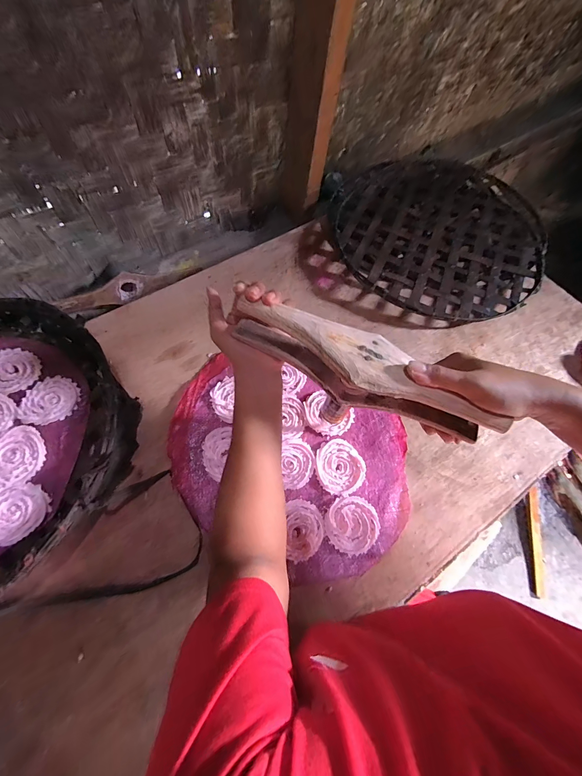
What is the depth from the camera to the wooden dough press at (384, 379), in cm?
33.0
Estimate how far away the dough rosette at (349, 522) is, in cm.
43.0
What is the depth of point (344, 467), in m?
0.461
